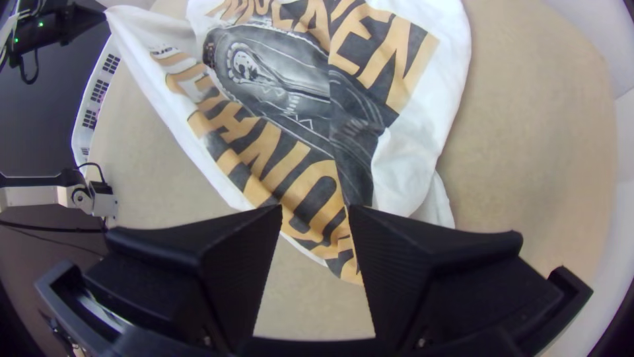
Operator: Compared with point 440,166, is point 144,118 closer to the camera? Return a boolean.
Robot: False
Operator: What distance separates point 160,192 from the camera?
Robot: Around 30.0 cm
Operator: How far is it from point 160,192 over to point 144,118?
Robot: Around 16.1 cm
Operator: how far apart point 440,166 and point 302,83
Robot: Around 16.7 cm
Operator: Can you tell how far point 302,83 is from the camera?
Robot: Around 23.3 cm
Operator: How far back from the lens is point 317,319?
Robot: Around 21.0 cm
